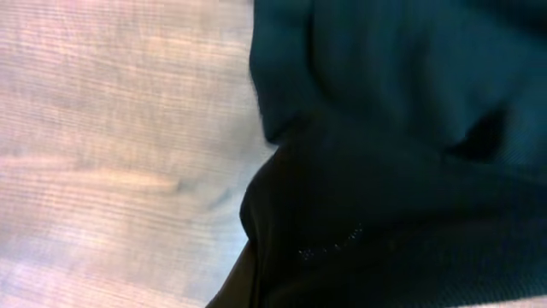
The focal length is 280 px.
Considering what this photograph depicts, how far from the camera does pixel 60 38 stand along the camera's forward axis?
20.3cm

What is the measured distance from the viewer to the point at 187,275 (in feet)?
0.816

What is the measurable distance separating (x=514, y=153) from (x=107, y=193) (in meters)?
0.305

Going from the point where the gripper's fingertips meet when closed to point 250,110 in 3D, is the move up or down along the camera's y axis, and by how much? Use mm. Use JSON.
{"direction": "up", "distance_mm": 64}

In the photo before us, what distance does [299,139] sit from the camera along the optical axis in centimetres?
19.2

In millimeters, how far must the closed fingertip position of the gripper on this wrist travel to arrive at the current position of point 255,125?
116

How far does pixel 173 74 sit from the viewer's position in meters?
0.196

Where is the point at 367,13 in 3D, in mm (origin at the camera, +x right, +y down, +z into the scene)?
(56, -85, 166)

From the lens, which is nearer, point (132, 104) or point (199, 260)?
point (132, 104)

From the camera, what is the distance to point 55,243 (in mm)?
265

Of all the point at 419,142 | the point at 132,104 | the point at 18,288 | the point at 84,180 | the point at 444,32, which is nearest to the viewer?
the point at 444,32

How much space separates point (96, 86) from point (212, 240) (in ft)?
0.496

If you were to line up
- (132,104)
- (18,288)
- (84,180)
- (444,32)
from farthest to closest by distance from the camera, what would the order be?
(18,288) → (84,180) → (132,104) → (444,32)

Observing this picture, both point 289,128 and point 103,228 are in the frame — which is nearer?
point 289,128

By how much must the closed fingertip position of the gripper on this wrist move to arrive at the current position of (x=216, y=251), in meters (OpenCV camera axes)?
(-0.048, 0.048, 0.140)

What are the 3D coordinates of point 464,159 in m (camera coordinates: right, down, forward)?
(0.128, 0.003, 0.185)

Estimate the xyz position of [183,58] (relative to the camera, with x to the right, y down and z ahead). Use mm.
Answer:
(-63, -66, 192)

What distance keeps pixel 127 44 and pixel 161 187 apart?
11.0 centimetres

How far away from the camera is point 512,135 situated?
0.173 metres

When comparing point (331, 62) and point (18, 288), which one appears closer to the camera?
point (331, 62)

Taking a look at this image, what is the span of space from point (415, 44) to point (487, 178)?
0.101m

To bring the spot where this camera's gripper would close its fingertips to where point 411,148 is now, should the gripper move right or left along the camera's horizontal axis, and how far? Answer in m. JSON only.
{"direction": "right", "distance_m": 0.094}

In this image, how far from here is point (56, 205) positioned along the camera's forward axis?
251mm

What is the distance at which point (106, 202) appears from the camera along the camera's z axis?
24.0cm

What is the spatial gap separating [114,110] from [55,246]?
0.531 ft

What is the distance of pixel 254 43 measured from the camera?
0.594 feet

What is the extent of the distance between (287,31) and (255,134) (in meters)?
0.072
